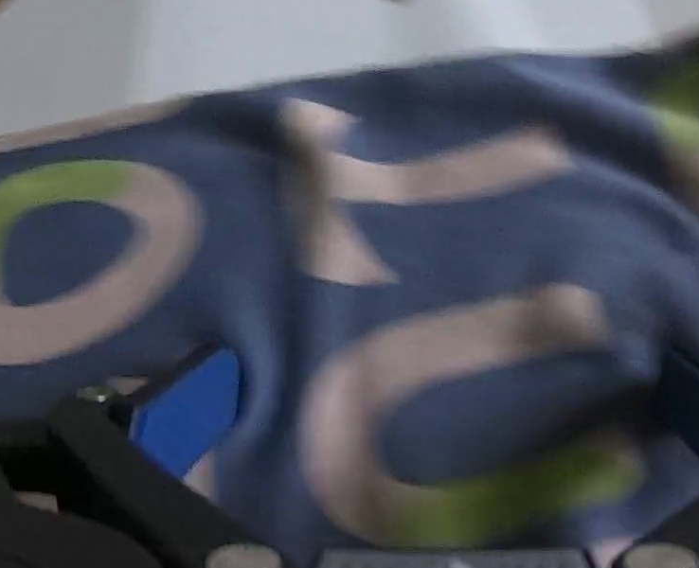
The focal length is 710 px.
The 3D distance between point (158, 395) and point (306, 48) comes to 0.139 meters.
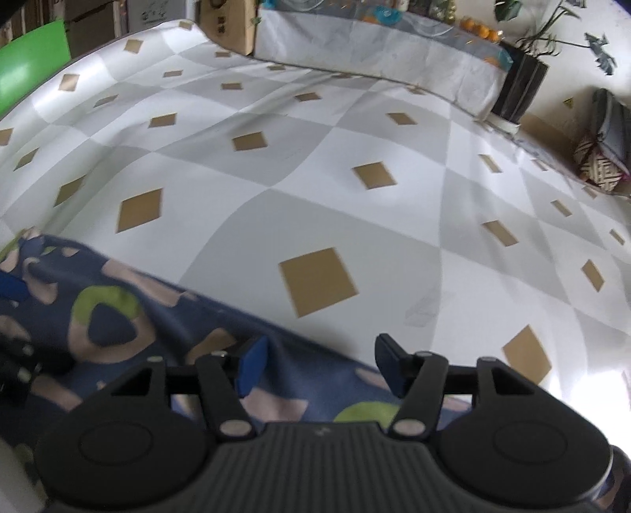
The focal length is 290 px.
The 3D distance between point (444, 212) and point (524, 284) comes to 0.125 meters.
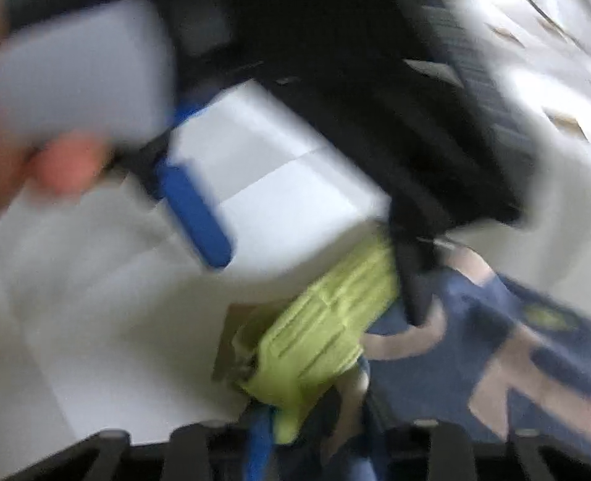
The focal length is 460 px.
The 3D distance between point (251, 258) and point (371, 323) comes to 0.071 meters.
